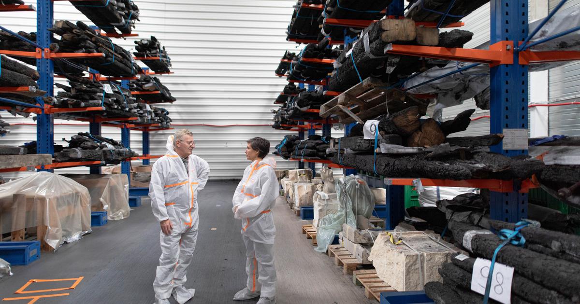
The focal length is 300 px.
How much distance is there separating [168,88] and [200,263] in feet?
33.7

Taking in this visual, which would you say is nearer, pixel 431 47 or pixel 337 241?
pixel 431 47

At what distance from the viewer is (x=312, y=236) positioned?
5.33 m

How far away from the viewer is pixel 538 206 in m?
3.29

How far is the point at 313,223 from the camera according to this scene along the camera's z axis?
230 inches

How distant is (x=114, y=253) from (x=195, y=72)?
963cm

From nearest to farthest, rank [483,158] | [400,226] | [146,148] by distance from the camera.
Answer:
[483,158] < [400,226] < [146,148]

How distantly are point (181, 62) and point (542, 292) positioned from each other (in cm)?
1351

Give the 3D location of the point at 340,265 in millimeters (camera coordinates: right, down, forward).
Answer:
(723, 1639, 4270)

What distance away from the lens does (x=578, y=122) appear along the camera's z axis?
17.6 feet

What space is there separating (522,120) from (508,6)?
0.97 metres

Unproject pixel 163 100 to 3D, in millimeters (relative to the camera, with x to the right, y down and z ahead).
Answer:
(-4614, -1879, 10781)

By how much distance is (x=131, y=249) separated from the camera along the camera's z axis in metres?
4.95

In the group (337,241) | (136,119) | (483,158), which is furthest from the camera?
(136,119)

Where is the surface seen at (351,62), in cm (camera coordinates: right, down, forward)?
(69, -100, 331)

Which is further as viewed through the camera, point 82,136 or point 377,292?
point 82,136

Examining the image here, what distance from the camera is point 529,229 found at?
1770 millimetres

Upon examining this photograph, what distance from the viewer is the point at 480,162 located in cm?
223

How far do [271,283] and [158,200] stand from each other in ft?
4.89

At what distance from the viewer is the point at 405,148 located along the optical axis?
2621 millimetres

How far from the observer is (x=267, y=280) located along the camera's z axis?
314cm

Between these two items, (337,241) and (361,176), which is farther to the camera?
(361,176)

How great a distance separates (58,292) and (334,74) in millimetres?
4334
